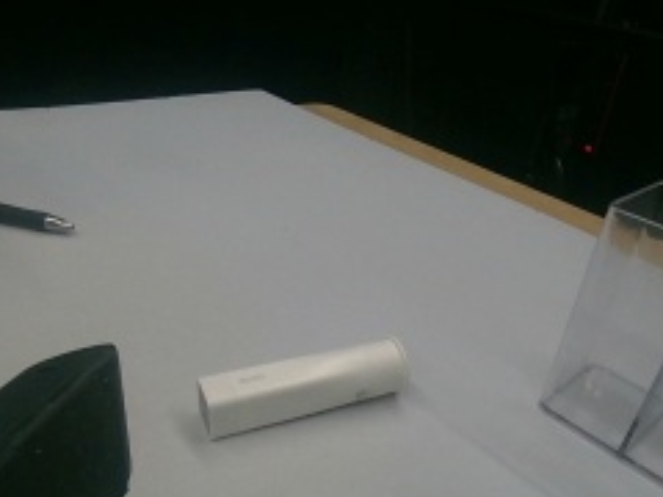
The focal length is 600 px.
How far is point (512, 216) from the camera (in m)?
0.48
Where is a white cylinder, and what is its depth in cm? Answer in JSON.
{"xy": [269, 393], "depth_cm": 24.1}
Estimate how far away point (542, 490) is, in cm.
23.8
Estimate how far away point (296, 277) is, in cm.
35.9
